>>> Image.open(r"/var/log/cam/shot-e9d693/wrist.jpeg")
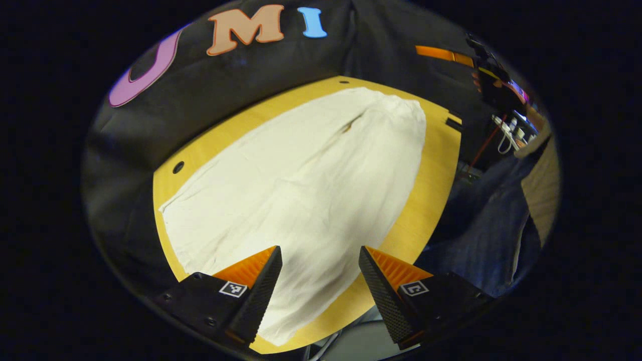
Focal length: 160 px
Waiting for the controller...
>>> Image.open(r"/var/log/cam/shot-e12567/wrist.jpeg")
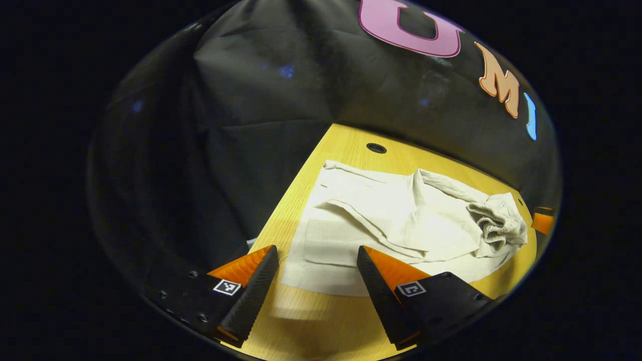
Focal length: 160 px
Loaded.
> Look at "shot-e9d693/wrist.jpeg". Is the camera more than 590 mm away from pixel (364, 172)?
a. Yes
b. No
b. No
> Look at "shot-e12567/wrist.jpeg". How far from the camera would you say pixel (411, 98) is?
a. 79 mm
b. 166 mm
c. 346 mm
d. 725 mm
c. 346 mm
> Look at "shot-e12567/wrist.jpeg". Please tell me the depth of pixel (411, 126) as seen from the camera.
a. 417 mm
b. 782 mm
a. 417 mm
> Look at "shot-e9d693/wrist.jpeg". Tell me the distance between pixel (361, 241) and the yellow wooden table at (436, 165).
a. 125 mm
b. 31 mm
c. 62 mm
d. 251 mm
d. 251 mm
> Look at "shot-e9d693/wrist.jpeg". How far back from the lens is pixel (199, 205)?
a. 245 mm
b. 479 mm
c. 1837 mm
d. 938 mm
a. 245 mm
